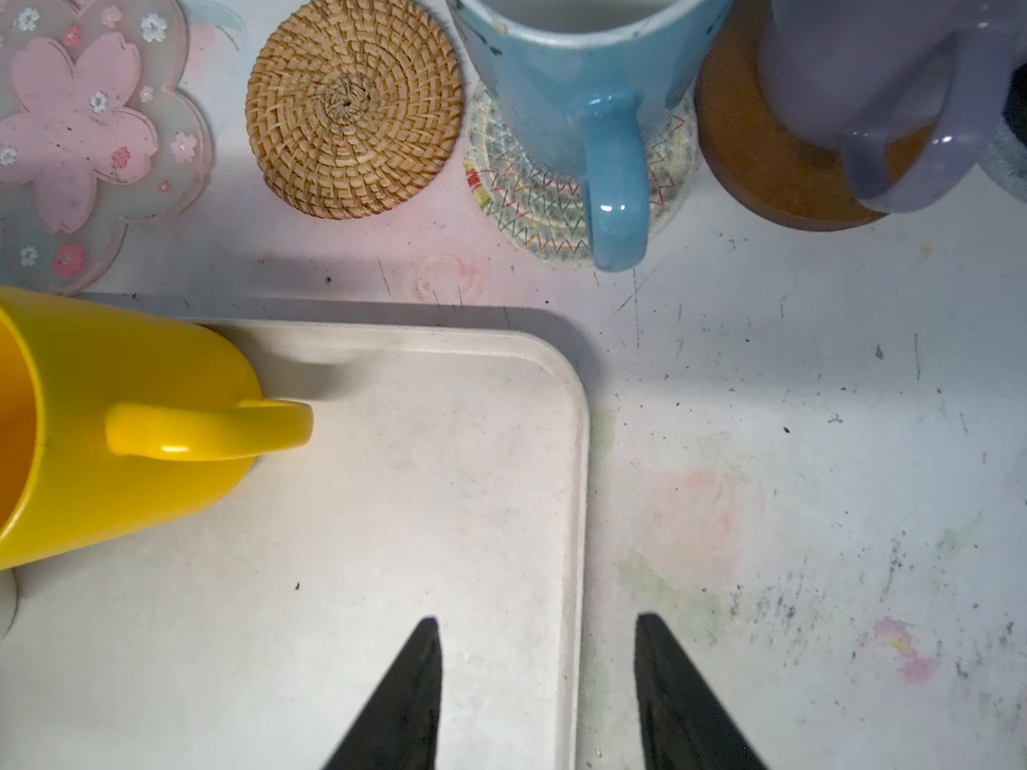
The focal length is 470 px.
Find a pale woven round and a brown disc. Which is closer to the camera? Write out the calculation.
Pale woven round: at (353, 103), depth ≈ 22.7 cm
Brown disc: at (774, 172), depth ≈ 19.9 cm
Compare the depths: 19.9 < 22.7
Closer: brown disc
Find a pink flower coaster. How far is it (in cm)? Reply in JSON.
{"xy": [75, 152], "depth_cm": 24.6}
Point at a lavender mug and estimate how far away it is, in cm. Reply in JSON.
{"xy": [904, 30], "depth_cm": 13.0}
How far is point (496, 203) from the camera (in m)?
0.217
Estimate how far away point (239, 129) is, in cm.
23.8
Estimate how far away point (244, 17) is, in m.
0.242
